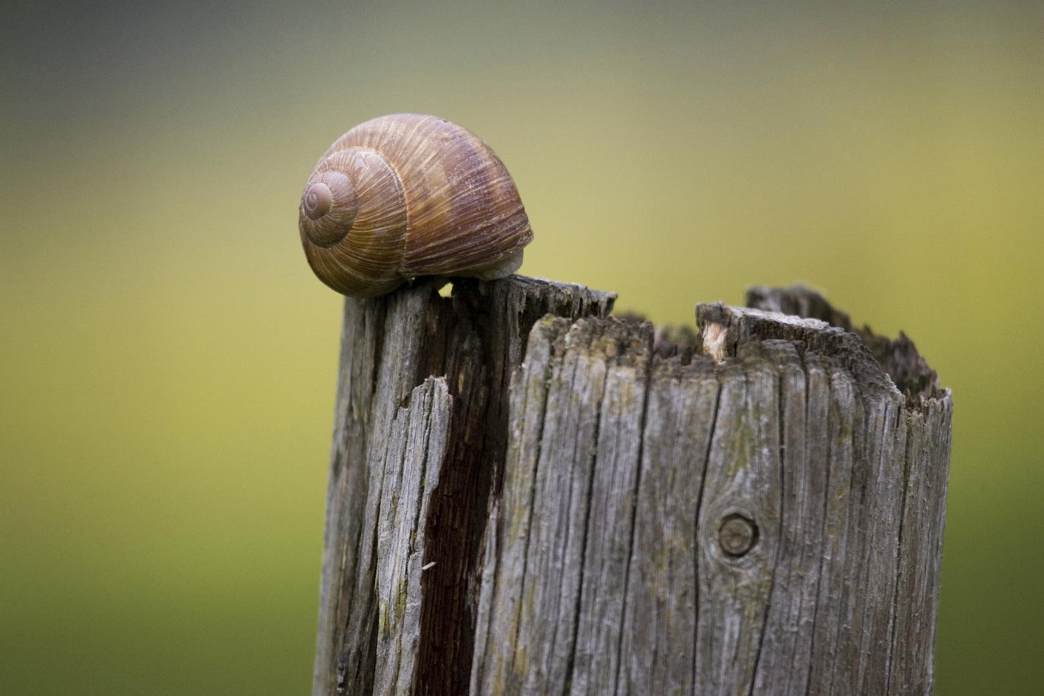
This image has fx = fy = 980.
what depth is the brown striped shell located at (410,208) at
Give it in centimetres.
16 cm.
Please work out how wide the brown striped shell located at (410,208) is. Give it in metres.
0.04 m.
